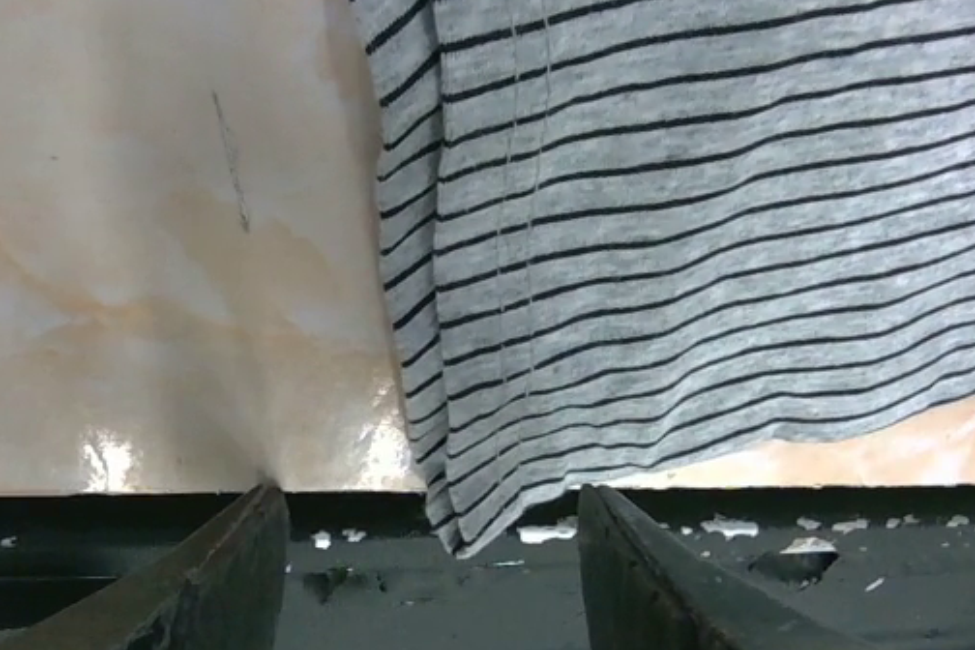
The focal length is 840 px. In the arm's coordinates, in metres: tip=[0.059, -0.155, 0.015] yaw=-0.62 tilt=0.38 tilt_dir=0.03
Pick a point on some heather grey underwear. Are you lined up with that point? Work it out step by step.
Heather grey underwear: at (805, 175)
Going straight down, the gripper lands at: (420, 479)
Error right in the image ≈ 0.066 m
Error up in the image ≈ 0.052 m
Image right, in the arm's axes = (cos(yaw), sin(yaw)) = (cos(-0.62), sin(-0.62)) = (0.814, -0.581)
Image up, in the arm's axes = (-sin(yaw), cos(yaw)) = (0.581, 0.814)
Move = error right × image right + error up × image up = 0.066 × (0.814, -0.581) + 0.052 × (0.581, 0.814) = (0.084, 0.004) m
Goal = tip + move = (0.059, -0.155) + (0.084, 0.004) = (0.143, -0.151) m
Length of the move = √(0.084² + 0.004²) = 0.084 m
Lined up (within 0.02 m)? 0.084 ≥ 0.02, so no
